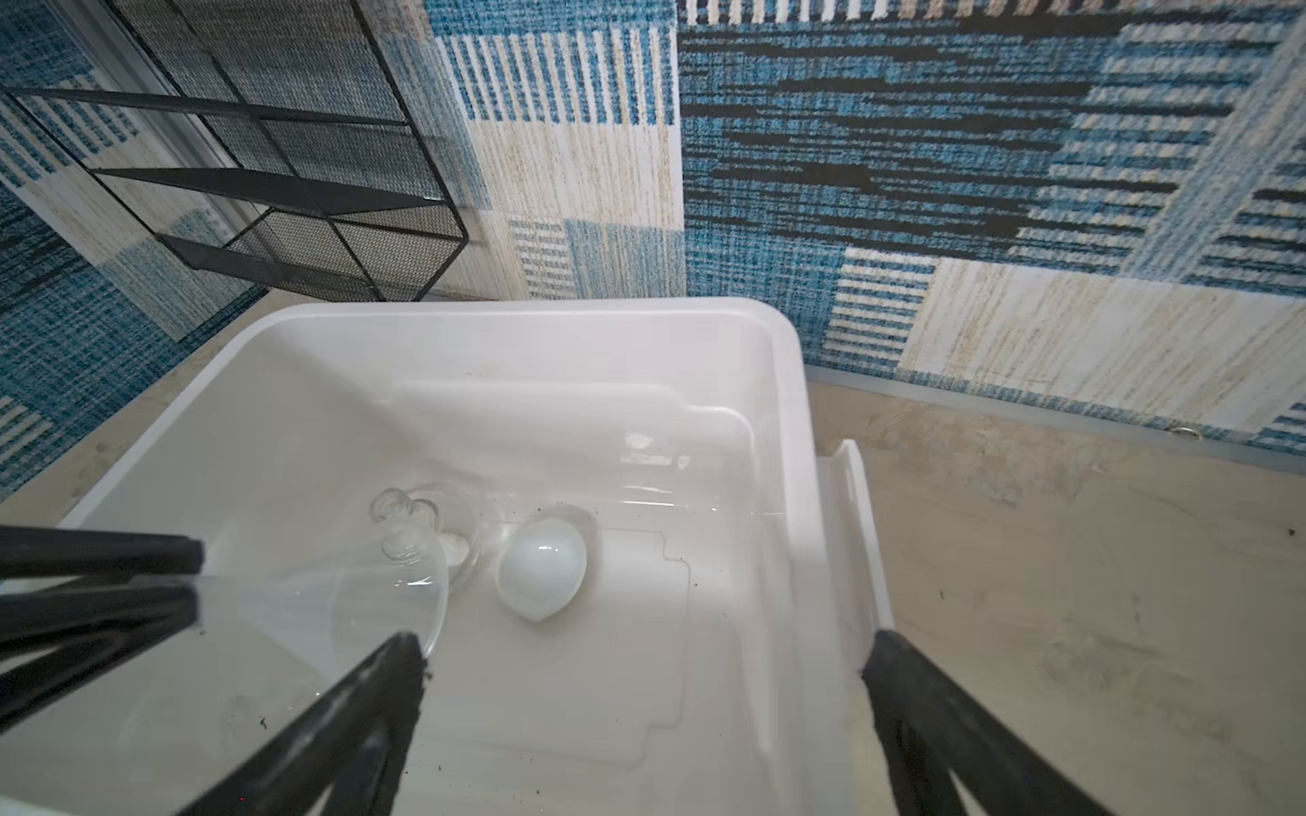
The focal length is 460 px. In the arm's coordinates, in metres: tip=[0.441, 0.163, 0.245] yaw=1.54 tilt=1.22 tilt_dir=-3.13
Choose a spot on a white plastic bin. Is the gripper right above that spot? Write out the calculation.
White plastic bin: pixel (668, 701)
Spot straight below the gripper: (686, 789)
Offset right in the image: about -0.008 m
Offset up in the image: about 0.041 m
Image right, in the arm's axes = (cos(yaw), sin(yaw)) = (cos(1.54), sin(1.54)) = (0.031, 1.000)
Image up, in the arm's axes = (-sin(yaw), cos(yaw)) = (-1.000, 0.031)
Move = offset right * image right + offset up * image up = -0.008 * (0.031, 1.000) + 0.041 * (-1.000, 0.031) = (-0.041, -0.007) m
Target = tip + move = (0.441, 0.163) + (-0.041, -0.007) = (0.400, 0.156) m
Length of the move = sqrt((-0.041)^2 + (-0.007)^2) = 0.042 m
Lined up (within 0.02 m)? 0.042 >= 0.02, so no
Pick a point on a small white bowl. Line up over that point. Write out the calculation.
Small white bowl: pixel (541, 562)
Spot straight below the gripper: (686, 789)
Offset right in the image: about -0.099 m
Offset up in the image: about 0.127 m
Image right, in the arm's axes = (cos(yaw), sin(yaw)) = (cos(1.54), sin(1.54)) = (0.031, 1.000)
Image up, in the arm's axes = (-sin(yaw), cos(yaw)) = (-1.000, 0.031)
Move = offset right * image right + offset up * image up = -0.099 * (0.031, 1.000) + 0.127 * (-1.000, 0.031) = (-0.130, -0.095) m
Target = tip + move = (0.441, 0.163) + (-0.130, -0.095) = (0.311, 0.068) m
Length of the move = sqrt((-0.130)^2 + (-0.095)^2) = 0.161 m
Lined up already (within 0.02 m)? 0.161 >= 0.02, so no
